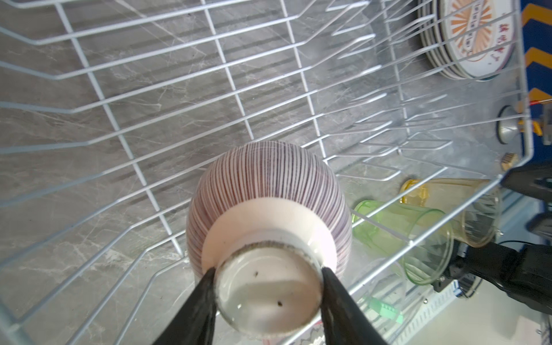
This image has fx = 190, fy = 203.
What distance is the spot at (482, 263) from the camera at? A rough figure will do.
Close to 14 in.
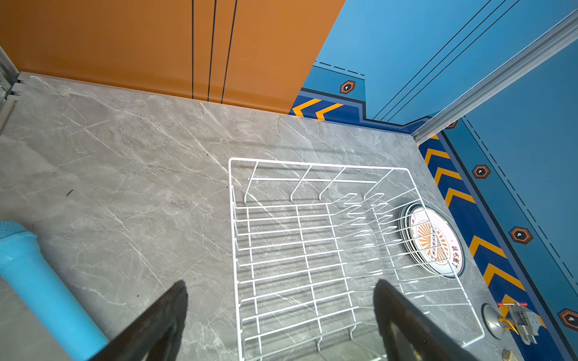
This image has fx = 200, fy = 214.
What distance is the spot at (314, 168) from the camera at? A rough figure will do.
Close to 22 in.
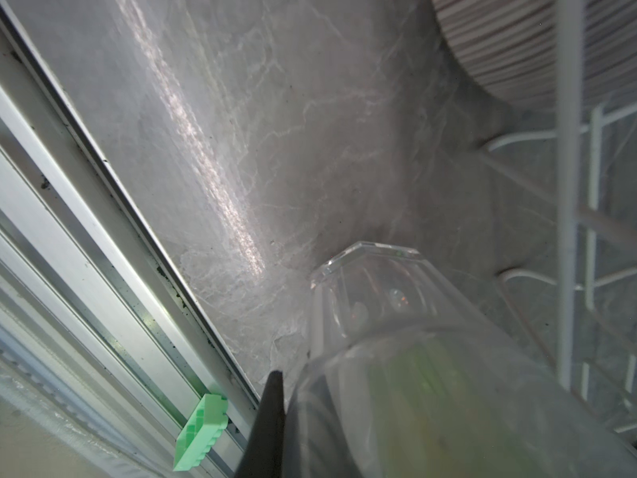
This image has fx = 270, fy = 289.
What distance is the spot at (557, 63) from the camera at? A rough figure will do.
Close to 3 in.
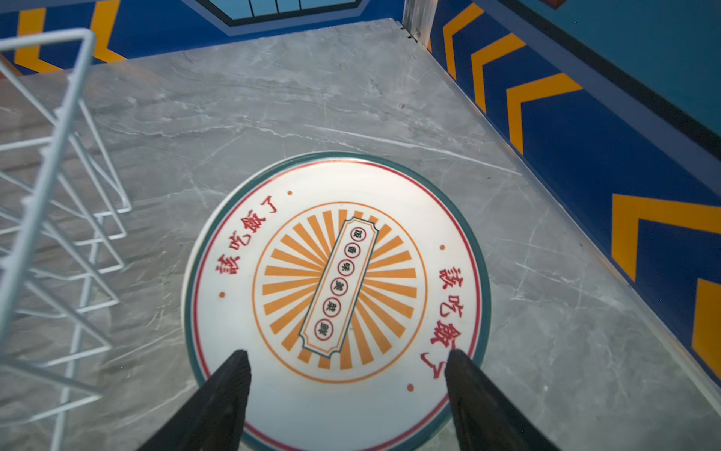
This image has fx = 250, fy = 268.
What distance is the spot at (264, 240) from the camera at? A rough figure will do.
Close to 7 in.
